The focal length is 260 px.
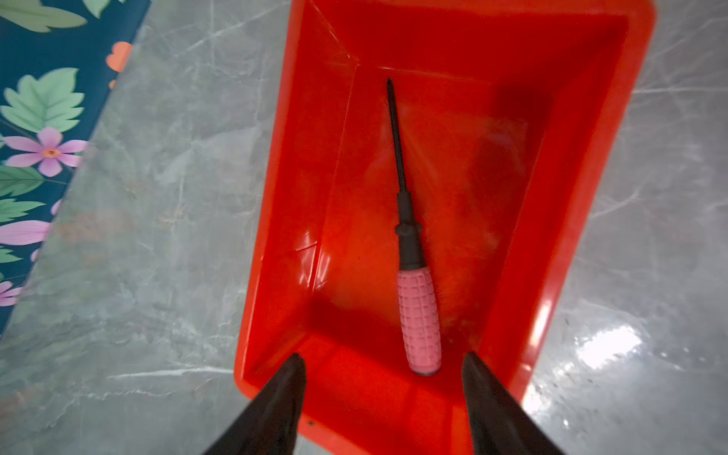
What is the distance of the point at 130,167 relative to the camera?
250 mm

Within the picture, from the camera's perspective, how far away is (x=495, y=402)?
0.223 ft

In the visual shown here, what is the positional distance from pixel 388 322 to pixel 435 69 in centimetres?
14.4

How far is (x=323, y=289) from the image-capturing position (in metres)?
0.18

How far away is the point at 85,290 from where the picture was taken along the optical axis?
0.941 feet

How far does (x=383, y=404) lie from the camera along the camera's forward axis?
0.14 metres

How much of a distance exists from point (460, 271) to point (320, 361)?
0.333ft

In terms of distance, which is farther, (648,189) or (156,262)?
(156,262)

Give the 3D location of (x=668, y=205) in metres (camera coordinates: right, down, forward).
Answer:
(0.144, -0.008, 0.122)

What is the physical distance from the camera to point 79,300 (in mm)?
292

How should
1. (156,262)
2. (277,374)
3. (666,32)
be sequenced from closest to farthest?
(277,374), (666,32), (156,262)

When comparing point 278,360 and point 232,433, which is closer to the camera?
point 232,433

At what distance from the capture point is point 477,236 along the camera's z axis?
0.483ft

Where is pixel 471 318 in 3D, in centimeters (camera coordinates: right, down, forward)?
(6.1, 5.2, 15.1)

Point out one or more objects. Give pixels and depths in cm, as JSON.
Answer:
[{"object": "red bin", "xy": [268, 196], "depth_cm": 12.5}, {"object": "screwdriver", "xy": [419, 319], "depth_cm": 13.9}]

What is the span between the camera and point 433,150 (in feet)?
0.50

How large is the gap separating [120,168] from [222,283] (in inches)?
6.37

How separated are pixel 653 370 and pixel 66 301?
528mm
